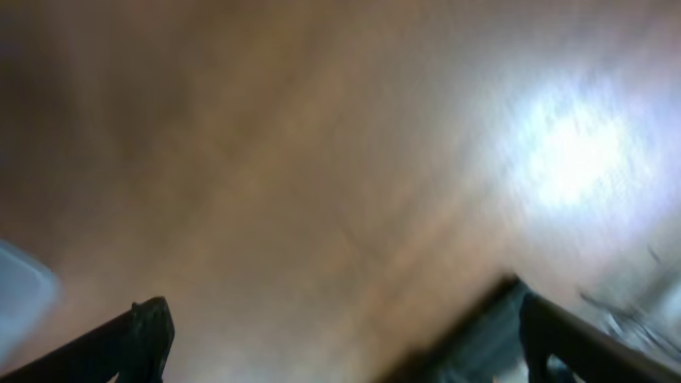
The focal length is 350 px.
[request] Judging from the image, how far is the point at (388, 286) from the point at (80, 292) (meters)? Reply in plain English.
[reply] The distance from the point at (388, 286) to the point at (80, 292) is 0.293 m.
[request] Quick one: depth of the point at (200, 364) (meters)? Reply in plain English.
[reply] The point at (200, 364) is at a depth of 0.344 m.
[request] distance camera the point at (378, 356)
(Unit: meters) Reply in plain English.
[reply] The distance between the lens and the point at (378, 356) is 0.337 m.
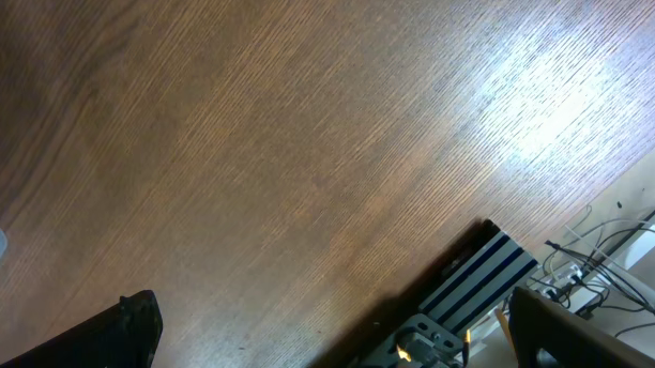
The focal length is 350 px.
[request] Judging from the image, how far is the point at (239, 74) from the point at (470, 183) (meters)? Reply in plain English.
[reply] The distance from the point at (239, 74) to the point at (470, 183) is 0.208 m.
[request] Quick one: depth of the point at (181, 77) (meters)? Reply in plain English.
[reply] The point at (181, 77) is at a depth of 0.260 m.
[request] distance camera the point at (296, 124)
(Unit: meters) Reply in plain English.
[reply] The distance between the lens and the point at (296, 124) is 0.275 m.
